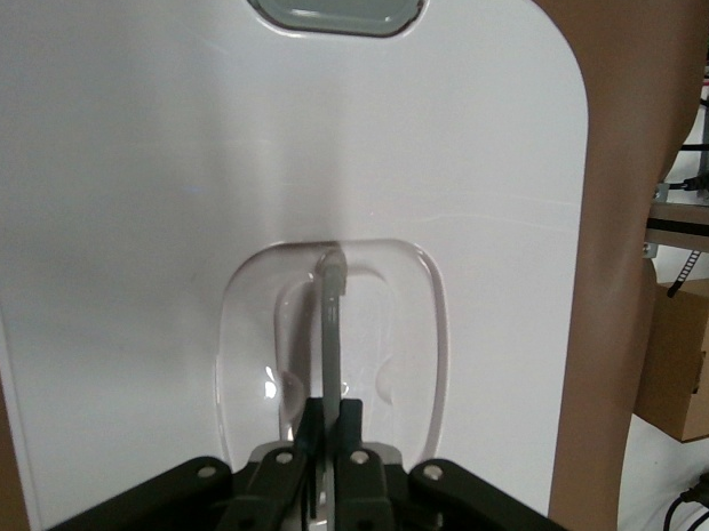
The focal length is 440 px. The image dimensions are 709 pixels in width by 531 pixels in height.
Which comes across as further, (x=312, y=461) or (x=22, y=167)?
(x=22, y=167)

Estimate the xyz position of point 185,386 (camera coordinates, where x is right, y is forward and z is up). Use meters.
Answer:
(-0.064, 0.169, -0.046)

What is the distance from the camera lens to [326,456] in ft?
0.450

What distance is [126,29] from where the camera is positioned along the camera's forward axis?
15.1 cm

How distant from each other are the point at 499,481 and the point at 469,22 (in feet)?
0.715

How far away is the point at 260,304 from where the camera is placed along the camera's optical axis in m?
0.169

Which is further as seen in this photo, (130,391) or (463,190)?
(463,190)

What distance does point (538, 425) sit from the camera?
219 mm

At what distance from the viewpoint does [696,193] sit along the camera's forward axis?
0.480 meters

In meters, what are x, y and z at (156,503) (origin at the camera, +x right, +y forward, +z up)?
(-0.044, 0.098, -0.053)

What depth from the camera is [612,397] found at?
1.641 feet

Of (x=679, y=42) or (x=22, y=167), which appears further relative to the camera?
(x=679, y=42)

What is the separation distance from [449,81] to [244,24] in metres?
0.088

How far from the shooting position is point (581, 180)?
23.2cm

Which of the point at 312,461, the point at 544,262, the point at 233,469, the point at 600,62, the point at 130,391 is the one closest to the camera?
the point at 312,461

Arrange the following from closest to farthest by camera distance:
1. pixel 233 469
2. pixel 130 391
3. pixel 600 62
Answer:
pixel 130 391, pixel 233 469, pixel 600 62

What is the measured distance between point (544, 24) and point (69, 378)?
254 mm

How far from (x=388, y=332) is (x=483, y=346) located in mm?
50

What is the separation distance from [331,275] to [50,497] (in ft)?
0.484

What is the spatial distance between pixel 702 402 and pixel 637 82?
348mm

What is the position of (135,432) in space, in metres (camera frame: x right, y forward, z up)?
(-0.089, 0.179, -0.068)

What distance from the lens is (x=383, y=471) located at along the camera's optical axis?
114 millimetres

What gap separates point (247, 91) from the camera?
16.8 cm
